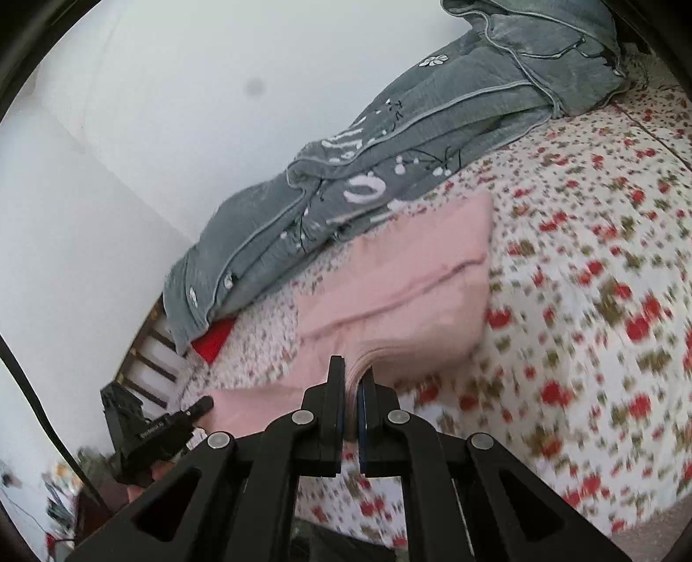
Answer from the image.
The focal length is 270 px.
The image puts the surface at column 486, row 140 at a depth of 0.421 meters.
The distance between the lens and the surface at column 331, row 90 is 0.689 meters.
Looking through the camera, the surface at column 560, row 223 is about 0.224 meters away.
